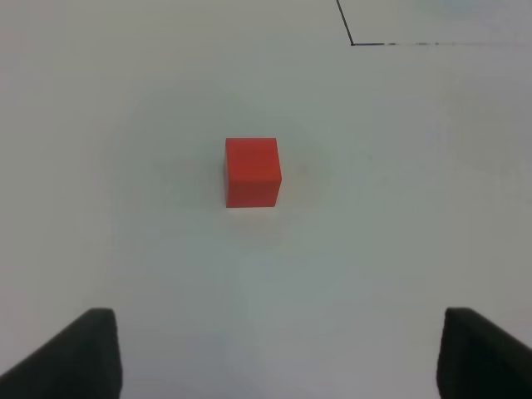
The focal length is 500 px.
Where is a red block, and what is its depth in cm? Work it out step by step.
Position in the image: (252, 158)
Edges: (253, 138), (253, 206)
Size in pixels = 206 - 138 = 68 px
Real size: about 5.4 cm
Depth = focal length * real size / size in pixels = 500 * 5.4 / 68 = 39.7 cm
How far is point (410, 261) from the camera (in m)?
0.394
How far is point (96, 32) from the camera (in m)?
0.499
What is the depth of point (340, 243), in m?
0.397
